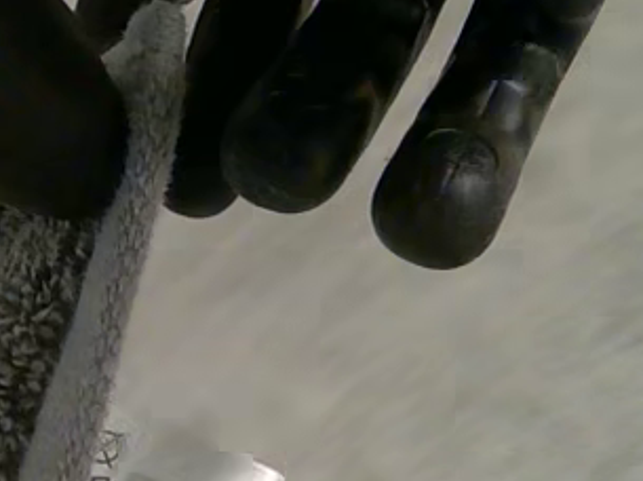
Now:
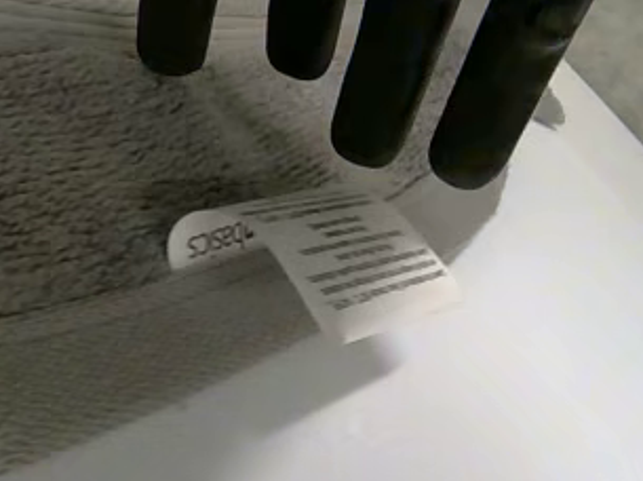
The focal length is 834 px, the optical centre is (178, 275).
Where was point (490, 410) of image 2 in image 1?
out of view
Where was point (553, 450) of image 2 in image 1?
out of view
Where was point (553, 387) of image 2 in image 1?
out of view
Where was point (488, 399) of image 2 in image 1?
out of view
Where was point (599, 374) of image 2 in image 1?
out of view
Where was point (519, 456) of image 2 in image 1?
out of view
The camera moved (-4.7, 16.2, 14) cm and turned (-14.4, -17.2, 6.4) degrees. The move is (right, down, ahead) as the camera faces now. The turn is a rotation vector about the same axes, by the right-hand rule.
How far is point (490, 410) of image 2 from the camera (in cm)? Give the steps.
In image 1: out of view, so can't triangulate
Depth by eye ≈ 27.4 cm
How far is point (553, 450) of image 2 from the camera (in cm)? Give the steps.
In image 1: out of view, so can't triangulate
Depth by eye ≈ 28.2 cm
